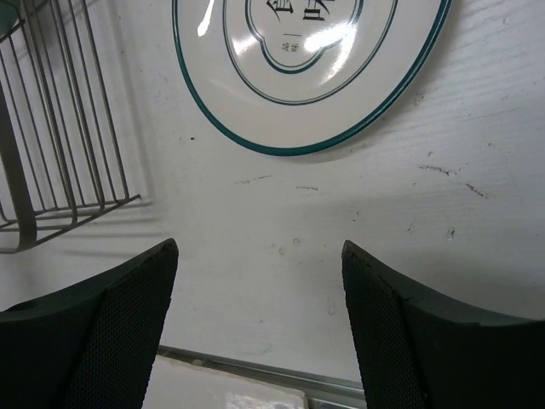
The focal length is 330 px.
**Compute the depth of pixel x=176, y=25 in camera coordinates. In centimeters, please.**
Approximately 23.5 centimeters

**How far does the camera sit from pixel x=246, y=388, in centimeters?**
Approximately 29.0 centimeters

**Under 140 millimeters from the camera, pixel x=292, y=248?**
No

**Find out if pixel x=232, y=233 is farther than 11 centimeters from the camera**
Yes

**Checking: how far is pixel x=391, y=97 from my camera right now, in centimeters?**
Approximately 16.9 centimeters

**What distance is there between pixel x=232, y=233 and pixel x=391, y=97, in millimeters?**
Approximately 157 millimeters

